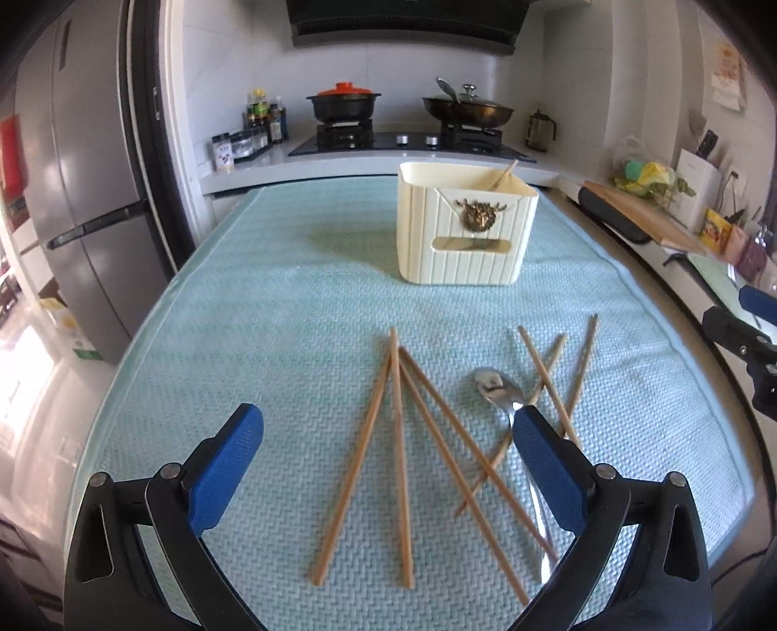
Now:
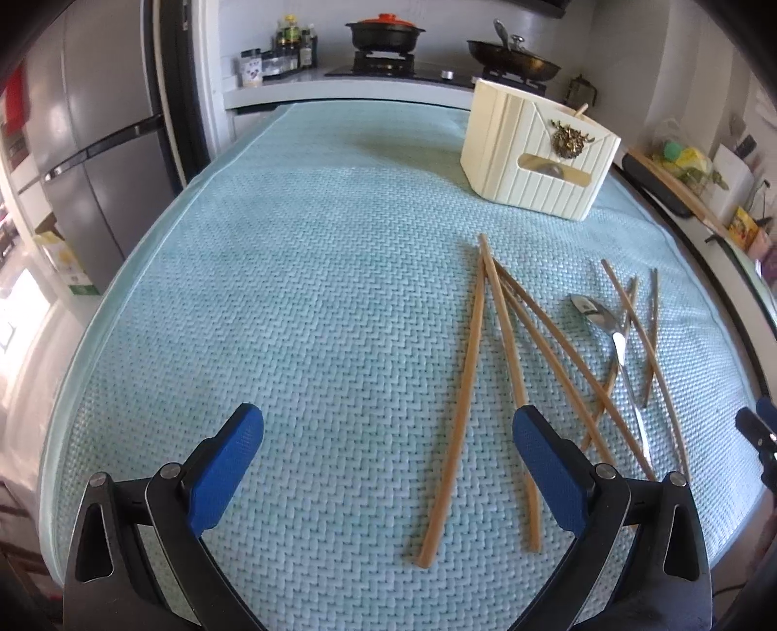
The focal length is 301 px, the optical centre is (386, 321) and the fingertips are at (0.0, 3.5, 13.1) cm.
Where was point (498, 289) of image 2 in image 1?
[397, 379]
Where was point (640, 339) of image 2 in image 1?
[552, 401]
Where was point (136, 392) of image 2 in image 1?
[139, 460]
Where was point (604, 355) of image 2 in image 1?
[501, 424]
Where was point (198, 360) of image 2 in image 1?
[179, 439]
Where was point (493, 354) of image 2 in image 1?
[386, 433]
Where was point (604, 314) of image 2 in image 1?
[507, 388]
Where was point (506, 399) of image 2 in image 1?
[391, 469]
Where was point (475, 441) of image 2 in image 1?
[362, 500]
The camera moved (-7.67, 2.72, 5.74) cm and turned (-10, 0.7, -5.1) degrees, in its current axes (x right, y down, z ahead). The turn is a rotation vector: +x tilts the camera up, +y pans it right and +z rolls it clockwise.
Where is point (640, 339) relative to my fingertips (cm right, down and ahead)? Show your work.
In image 1: (552, 401)
Lens distortion: too large to triangulate
Estimated depth: about 18.9 cm
Right of the camera: about 21.9 cm
Down from the camera: about 1.5 cm
Offset = (right, down, depth) - fingertips = (21.9, 1.5, 18.9) - (0.0, 3.5, 13.1) = (21.9, -2.0, 5.8) cm
Is that point where the fingertips would close? no
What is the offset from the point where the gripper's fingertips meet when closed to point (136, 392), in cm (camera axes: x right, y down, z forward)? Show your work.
In image 1: (139, 460)
Lens distortion: too large to triangulate
Estimated depth: about 14.0 cm
Right of the camera: about -16.1 cm
Down from the camera: about 4.6 cm
Offset = (right, down, depth) - fingertips = (-16.1, 4.6, 14.0) - (0.0, 3.5, 13.1) = (-16.1, 1.1, 0.9) cm
Is that point where the fingertips would close? no
